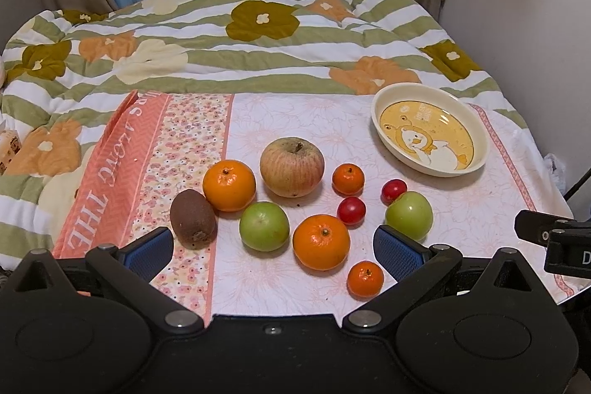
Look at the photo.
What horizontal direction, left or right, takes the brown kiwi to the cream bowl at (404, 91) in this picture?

right

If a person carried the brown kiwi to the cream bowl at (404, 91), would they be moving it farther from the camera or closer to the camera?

farther

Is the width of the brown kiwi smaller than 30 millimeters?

no

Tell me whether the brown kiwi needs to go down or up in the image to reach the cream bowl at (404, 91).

up

